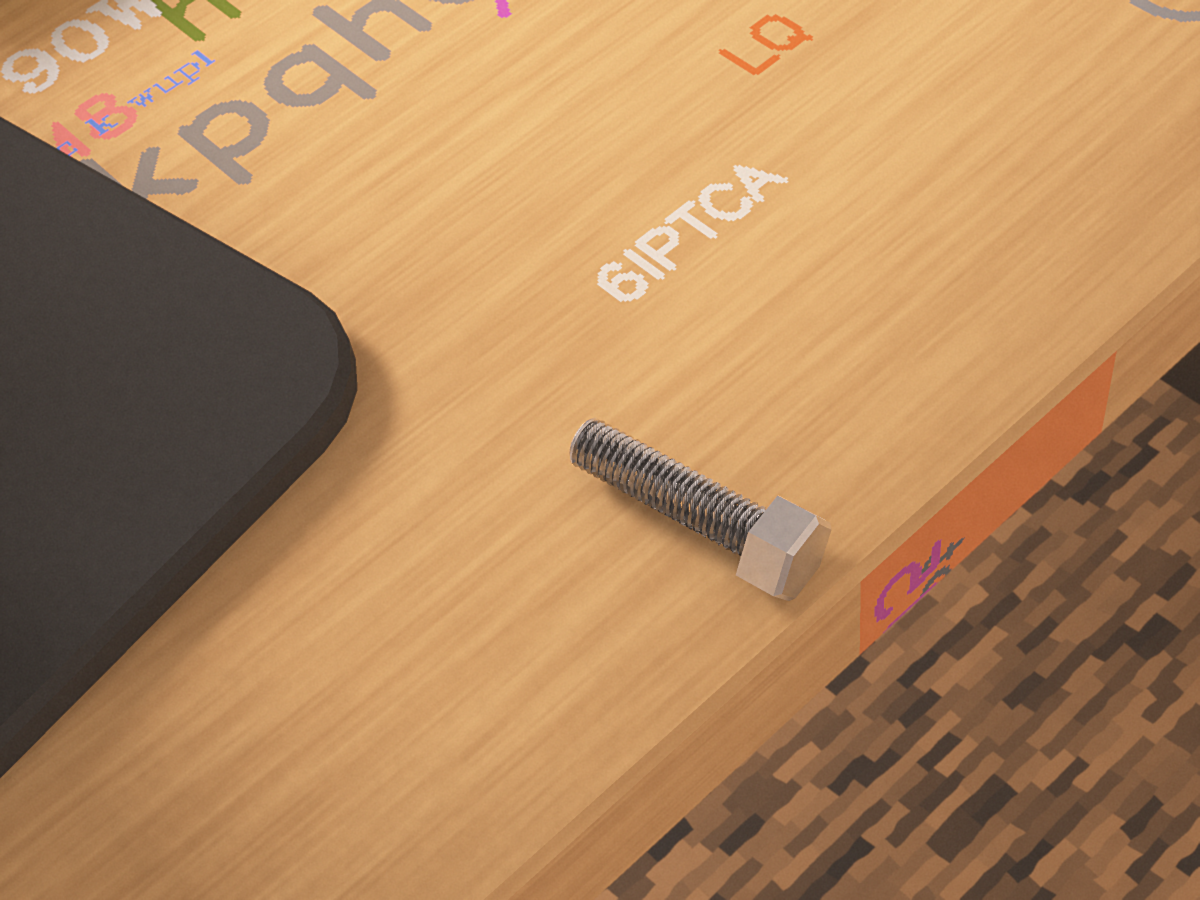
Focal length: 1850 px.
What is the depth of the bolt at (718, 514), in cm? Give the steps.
Physical size ~ 5.0 cm
Edge pixels: (573, 438), (817, 567)
Apparent size = sqrt((817 - 573)**2 + (567 - 438)**2) = 276 px
Distance from the camera = focal length * physical size / apparent size = 1850 * 5.0 / 276 = 33.5 cm
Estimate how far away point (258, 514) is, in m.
0.344
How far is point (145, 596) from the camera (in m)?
0.329
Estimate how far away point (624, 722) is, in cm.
31.4
